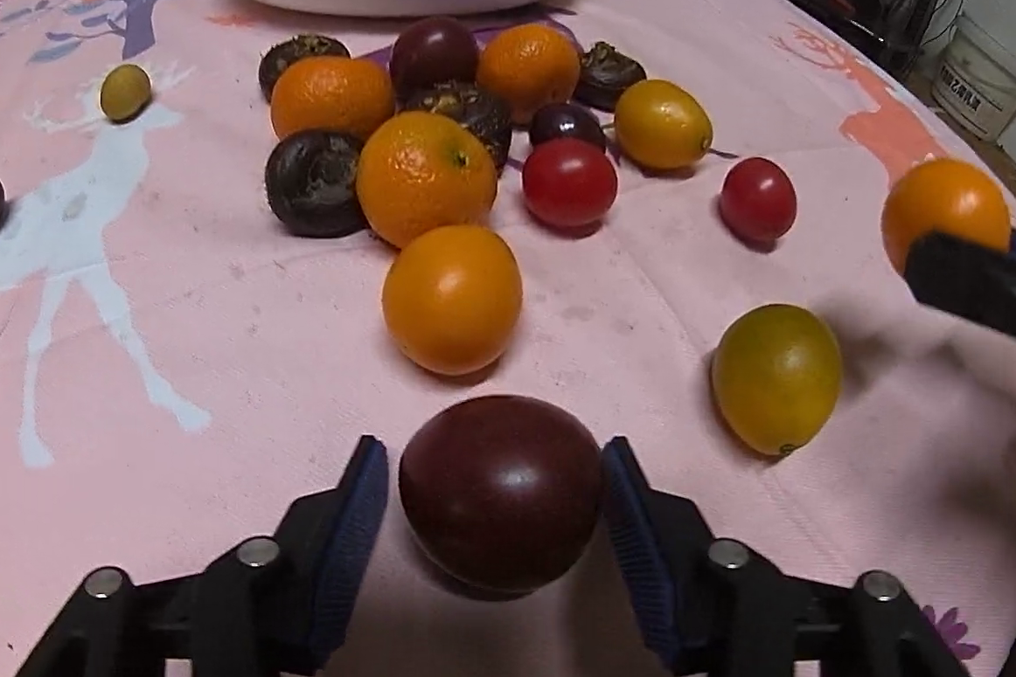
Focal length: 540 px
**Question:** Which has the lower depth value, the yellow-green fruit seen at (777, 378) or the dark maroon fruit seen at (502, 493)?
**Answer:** the dark maroon fruit

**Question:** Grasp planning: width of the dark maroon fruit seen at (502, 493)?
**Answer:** approximately 1.6 inches

